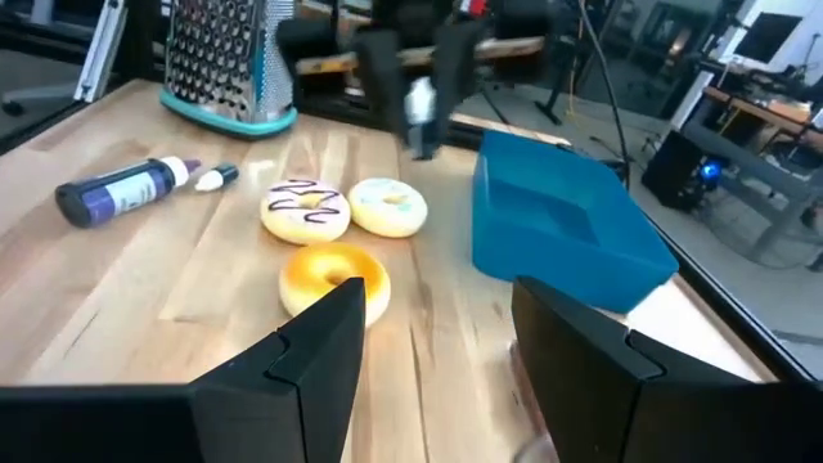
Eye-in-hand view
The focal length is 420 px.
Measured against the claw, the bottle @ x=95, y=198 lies left.
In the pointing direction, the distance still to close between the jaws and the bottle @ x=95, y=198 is 0.20m.
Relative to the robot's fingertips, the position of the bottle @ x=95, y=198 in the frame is higher.
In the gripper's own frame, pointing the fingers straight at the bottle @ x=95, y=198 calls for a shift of 0.25m to the left and 0.03m down.
